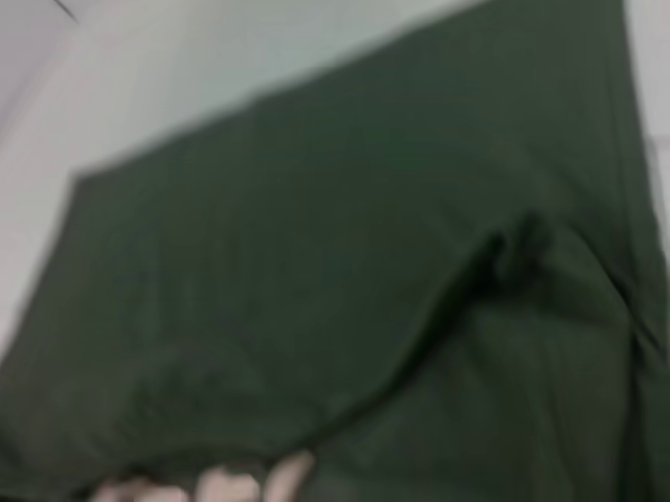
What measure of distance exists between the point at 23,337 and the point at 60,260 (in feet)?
0.266

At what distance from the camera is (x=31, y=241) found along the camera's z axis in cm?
66.4

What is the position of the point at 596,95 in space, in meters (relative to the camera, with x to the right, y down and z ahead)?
(0.140, -0.086, 0.352)

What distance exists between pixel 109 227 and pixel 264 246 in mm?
215

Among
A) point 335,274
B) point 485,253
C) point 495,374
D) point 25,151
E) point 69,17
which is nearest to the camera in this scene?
point 495,374

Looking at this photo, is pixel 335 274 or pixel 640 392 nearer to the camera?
pixel 640 392

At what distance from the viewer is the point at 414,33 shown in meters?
0.488

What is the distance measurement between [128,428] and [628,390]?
0.983 feet

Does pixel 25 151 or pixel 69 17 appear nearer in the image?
pixel 25 151

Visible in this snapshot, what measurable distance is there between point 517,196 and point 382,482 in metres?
0.164

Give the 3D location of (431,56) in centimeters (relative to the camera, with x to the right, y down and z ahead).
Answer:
(6.5, -14.1, 45.8)

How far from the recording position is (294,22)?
61.3cm

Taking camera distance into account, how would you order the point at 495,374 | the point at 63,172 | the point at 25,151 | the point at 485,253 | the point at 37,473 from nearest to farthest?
the point at 495,374 < the point at 485,253 < the point at 37,473 < the point at 63,172 < the point at 25,151

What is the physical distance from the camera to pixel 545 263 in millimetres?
308

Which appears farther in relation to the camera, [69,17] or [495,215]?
[69,17]

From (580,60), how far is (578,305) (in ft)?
0.545

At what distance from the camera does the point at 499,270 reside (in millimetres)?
319

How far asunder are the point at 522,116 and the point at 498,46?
7.5 cm

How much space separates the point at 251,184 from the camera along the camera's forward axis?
0.494 meters

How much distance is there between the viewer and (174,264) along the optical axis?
1.605ft

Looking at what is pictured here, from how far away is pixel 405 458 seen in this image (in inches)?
11.46

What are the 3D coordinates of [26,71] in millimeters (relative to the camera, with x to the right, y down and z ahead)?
(-458, -264, 933)

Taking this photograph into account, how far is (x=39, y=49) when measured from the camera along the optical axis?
0.948 meters
